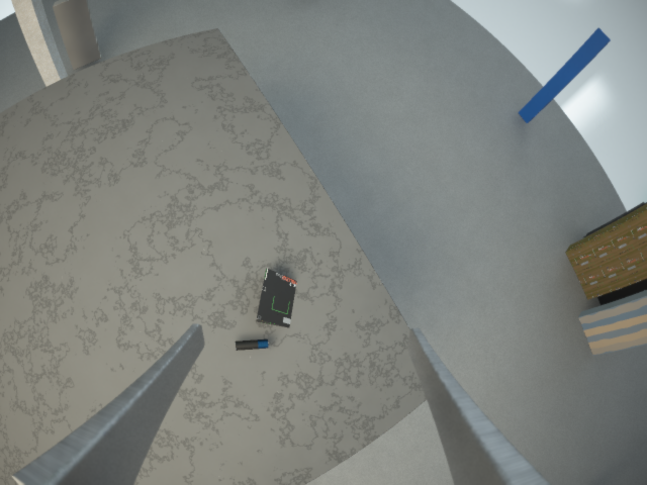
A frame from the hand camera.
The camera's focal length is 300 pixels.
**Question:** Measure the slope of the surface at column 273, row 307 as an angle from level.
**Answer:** Approx. 34 deg.

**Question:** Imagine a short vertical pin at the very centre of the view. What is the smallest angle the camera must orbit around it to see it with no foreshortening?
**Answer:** Approx. 64 deg.

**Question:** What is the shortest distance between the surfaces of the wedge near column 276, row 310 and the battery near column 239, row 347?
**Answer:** Approx. 2.4 centimeters.

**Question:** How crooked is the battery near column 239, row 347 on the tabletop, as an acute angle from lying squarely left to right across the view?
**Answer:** Approx. 8 deg.

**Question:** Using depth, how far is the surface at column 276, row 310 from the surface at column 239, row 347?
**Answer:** Approx. 8.1 centimeters.

